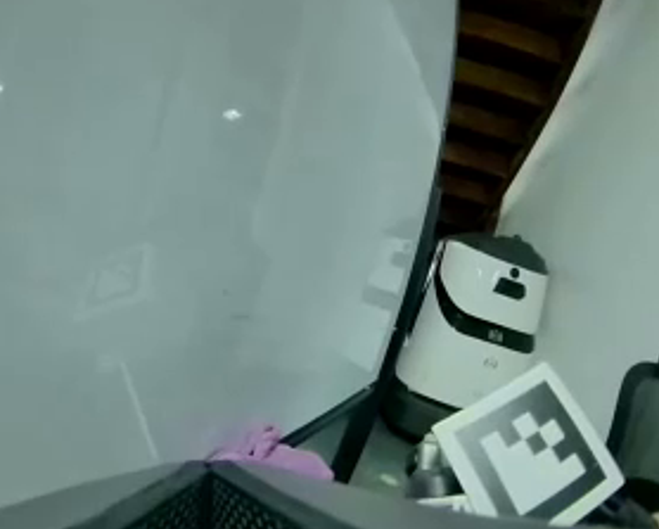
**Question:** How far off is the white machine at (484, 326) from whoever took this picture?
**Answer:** 1.74 m

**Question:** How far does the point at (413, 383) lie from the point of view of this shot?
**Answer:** 1.78 m

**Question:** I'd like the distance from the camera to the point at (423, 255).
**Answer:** 0.61 m

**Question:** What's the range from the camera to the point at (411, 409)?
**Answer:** 1.73 m

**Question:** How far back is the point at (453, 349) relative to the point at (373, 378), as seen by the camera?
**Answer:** 1.18 m

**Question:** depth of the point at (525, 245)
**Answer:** 1.80 m

